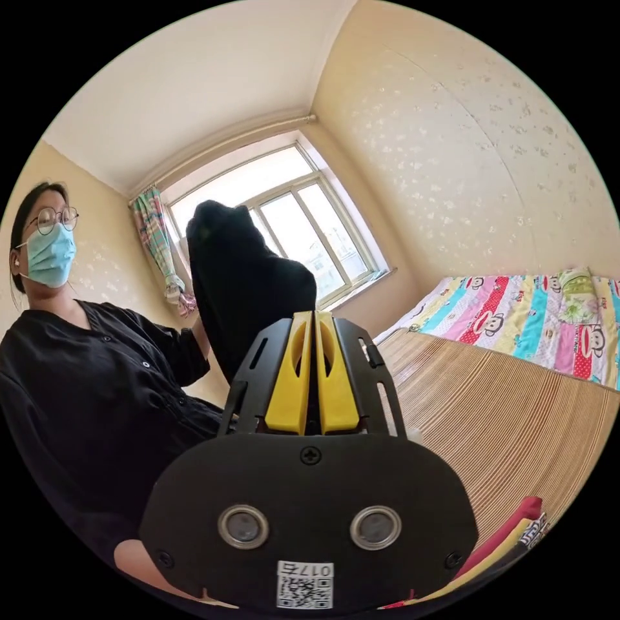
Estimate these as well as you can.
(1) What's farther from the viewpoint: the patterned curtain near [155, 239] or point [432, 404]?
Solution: the patterned curtain near [155, 239]
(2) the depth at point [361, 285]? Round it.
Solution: 221 centimeters
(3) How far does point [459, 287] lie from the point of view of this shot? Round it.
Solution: 138 centimeters
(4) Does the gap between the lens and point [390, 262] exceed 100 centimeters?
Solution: yes
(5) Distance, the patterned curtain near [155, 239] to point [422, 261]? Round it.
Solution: 309 centimeters
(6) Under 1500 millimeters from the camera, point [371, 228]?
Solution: no
